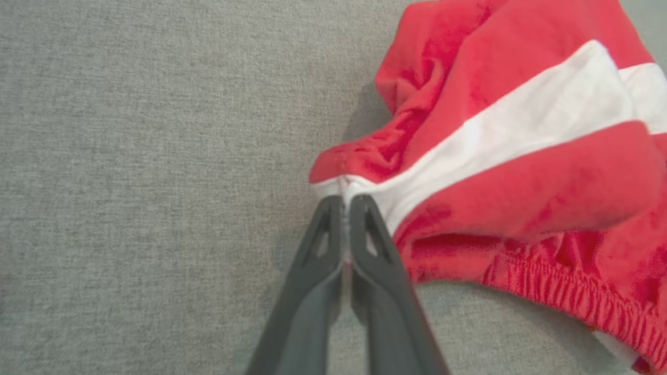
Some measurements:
**Question:** I need to know which is nearer the camera, the surface at (289, 108) or the surface at (201, 278).
**Answer:** the surface at (201, 278)

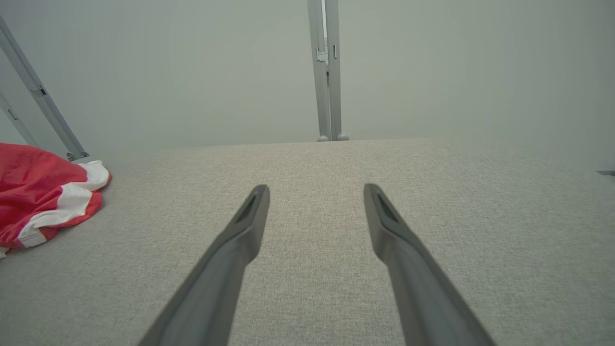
**Question:** I need to know which is nearer the camera, the surface at (176, 216) or the surface at (354, 114).
**Answer:** the surface at (176, 216)

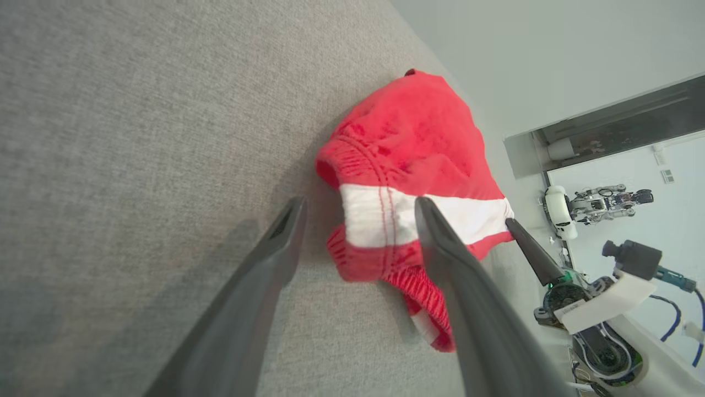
**Question:** I need to know which is nearer the camera, the surface at (549, 79) or the surface at (115, 248).
**Answer:** the surface at (115, 248)

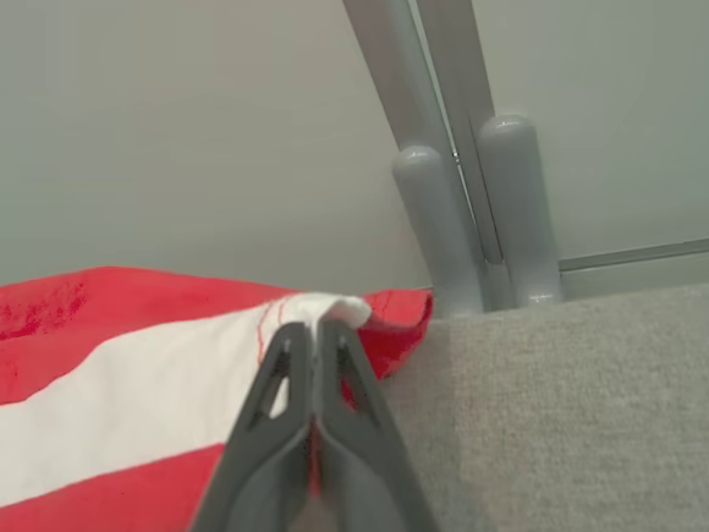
**Question:** I need to know which is nearer the camera, the surface at (341, 138) or the surface at (542, 506).
**Answer:** the surface at (542, 506)

